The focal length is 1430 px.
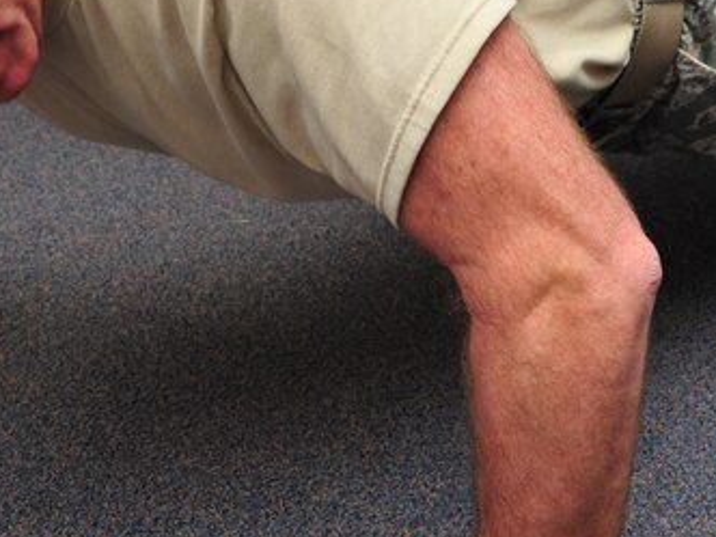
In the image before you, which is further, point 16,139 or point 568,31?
point 16,139

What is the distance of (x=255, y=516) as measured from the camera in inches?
41.3

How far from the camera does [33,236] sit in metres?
1.51

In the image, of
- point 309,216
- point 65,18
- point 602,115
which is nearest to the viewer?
point 65,18

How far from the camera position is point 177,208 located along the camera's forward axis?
5.09ft

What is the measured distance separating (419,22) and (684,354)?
0.62 metres

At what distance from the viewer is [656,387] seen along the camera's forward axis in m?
1.18

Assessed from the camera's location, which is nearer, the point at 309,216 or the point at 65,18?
the point at 65,18

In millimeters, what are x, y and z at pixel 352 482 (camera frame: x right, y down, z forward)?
(-4, 159, 1083)

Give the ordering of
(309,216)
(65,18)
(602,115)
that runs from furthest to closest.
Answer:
1. (309,216)
2. (602,115)
3. (65,18)

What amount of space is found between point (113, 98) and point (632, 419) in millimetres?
422

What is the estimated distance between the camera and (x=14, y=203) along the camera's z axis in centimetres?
159

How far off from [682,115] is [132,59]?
46cm

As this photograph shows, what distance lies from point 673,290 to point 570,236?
656mm

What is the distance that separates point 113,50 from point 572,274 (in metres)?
0.34

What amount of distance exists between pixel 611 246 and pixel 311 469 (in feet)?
1.50

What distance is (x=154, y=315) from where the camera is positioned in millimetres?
1337

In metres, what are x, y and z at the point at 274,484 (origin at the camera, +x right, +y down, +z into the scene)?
(-0.06, 0.16, 1.08)

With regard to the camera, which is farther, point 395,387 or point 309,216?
point 309,216

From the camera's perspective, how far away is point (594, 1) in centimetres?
99

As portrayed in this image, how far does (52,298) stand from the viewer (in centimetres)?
138

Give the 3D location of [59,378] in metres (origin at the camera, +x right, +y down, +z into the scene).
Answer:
(-0.26, 0.09, 1.24)

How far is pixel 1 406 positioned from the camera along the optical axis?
3.94 feet
